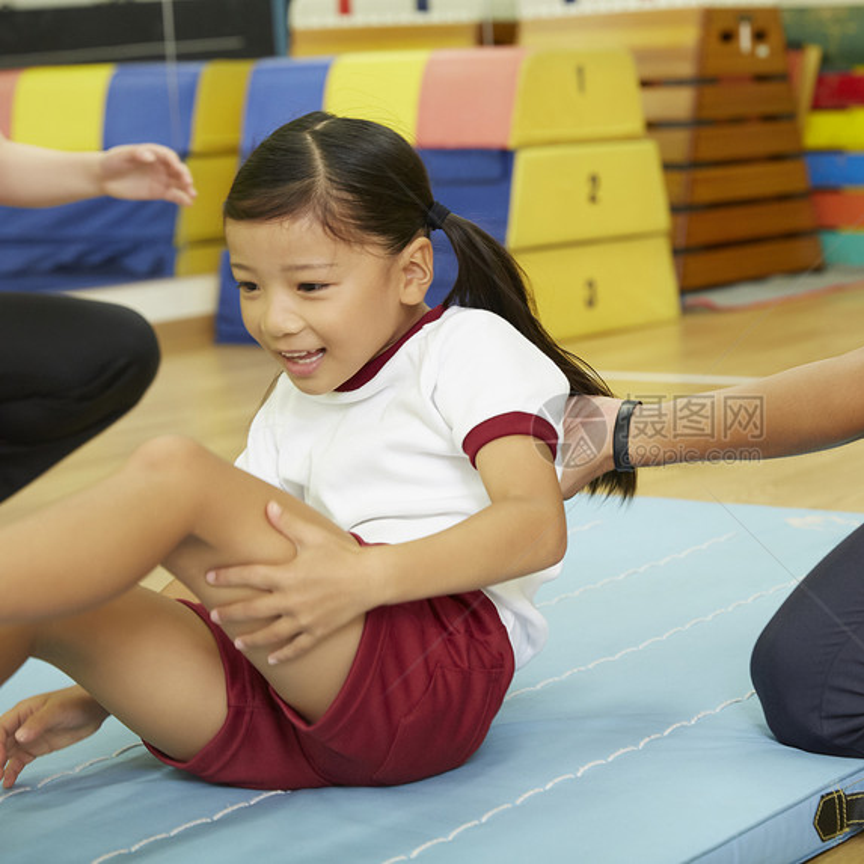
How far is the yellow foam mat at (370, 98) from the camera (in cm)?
510.6
